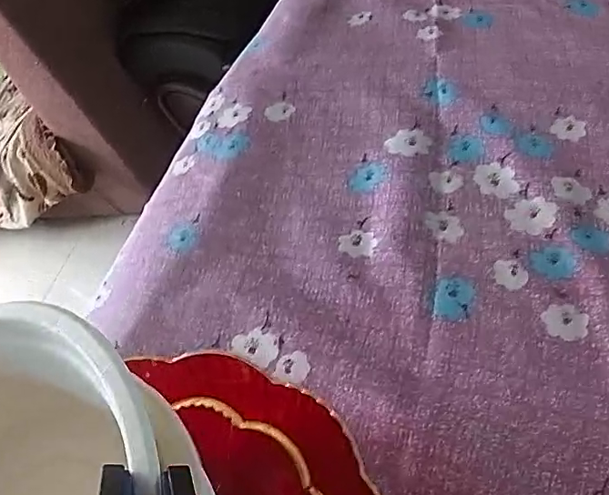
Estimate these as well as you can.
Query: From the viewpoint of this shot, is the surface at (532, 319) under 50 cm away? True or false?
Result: true
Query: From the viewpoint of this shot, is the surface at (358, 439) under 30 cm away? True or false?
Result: true
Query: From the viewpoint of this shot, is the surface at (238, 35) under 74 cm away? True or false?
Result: false
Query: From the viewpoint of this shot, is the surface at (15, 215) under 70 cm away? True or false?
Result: false
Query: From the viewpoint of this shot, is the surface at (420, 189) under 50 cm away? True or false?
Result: true
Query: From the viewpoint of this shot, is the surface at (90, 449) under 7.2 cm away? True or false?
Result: false
